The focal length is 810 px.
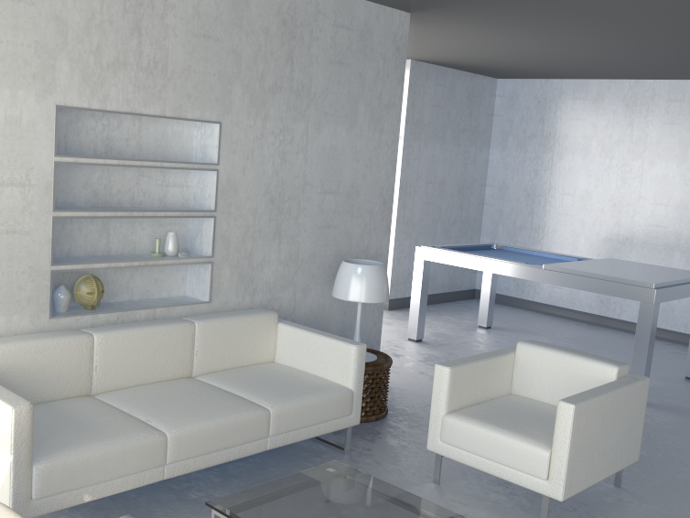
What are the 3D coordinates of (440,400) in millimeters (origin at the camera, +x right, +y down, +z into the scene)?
(463, 684, 3914)

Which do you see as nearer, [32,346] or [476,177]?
[32,346]

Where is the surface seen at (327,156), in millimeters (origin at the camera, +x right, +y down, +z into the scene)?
(-109, -625, 4980)

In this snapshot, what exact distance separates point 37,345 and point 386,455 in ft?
6.08

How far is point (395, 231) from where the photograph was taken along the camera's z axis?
26.7 ft

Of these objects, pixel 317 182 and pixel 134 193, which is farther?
pixel 317 182

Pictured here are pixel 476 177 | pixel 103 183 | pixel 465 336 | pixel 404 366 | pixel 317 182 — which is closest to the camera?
pixel 103 183

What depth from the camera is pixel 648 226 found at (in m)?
7.94

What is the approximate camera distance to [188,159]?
450 centimetres

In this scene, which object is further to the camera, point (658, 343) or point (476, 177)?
point (476, 177)

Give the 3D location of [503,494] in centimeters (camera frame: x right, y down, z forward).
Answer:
(77, 114, 391)

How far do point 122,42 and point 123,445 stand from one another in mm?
1888

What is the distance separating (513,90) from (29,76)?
6326 millimetres

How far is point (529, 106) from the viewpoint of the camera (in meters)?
8.79

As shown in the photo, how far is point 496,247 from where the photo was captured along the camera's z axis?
7.62 meters

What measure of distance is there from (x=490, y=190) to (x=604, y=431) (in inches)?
225

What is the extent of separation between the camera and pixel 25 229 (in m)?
3.67

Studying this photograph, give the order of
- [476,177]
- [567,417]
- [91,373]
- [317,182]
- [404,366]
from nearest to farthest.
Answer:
[567,417] → [91,373] → [317,182] → [404,366] → [476,177]

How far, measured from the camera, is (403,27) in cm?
530

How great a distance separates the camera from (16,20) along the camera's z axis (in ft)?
11.5

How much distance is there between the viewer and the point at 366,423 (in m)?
4.78

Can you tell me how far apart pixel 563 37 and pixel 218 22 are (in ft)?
8.85

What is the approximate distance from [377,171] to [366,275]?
0.91m
